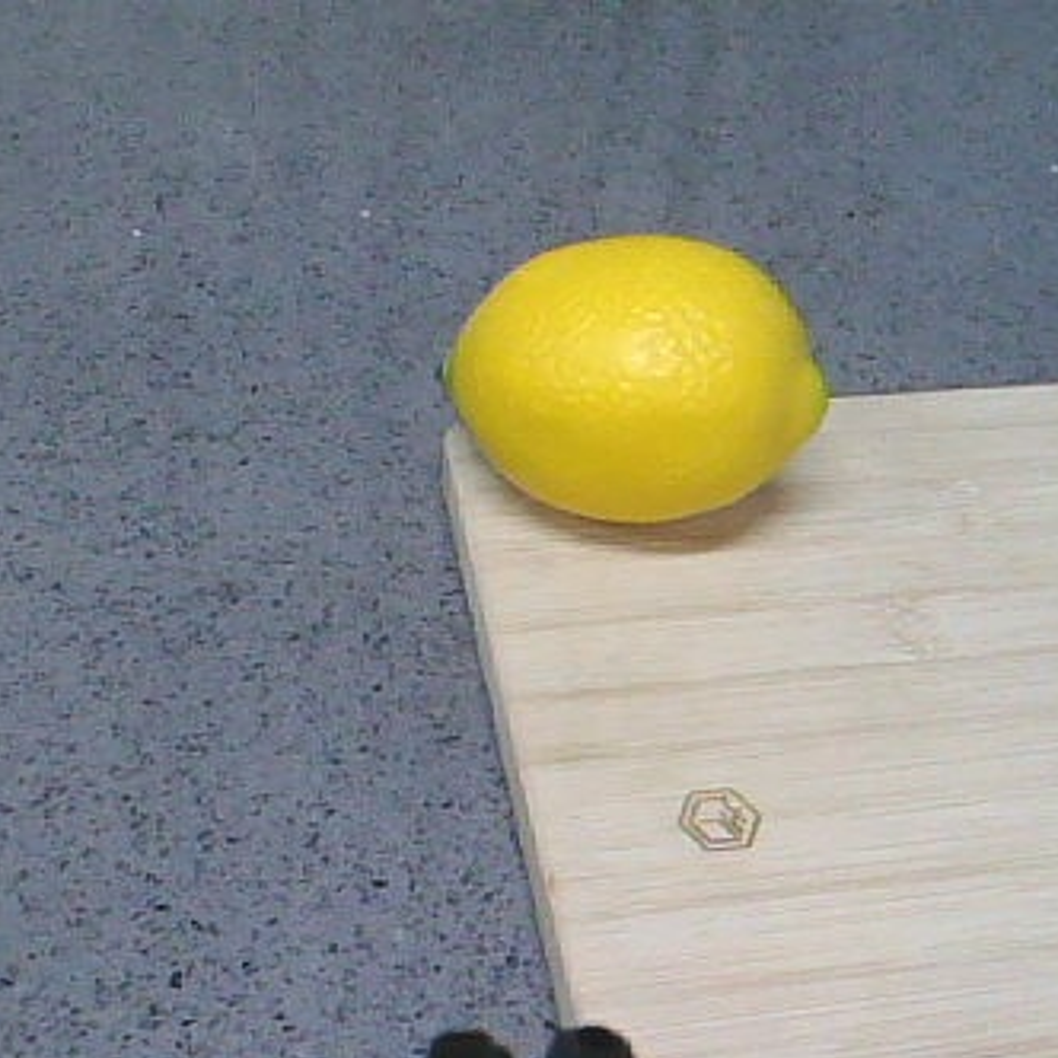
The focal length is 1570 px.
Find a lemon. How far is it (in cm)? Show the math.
Pixel: (638, 380)
Edge pixels: (477, 437), (797, 318)
Size in pixels = √((797 − 477)² + (437 − 318)²) = 341 px
Real size ≈ 7.8 cm
Depth = focal length × real size / size in pixels = 1570 × 7.8 / 341 = 35.9 cm
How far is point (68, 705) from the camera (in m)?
0.365
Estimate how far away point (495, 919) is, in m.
0.335
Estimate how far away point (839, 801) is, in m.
0.339
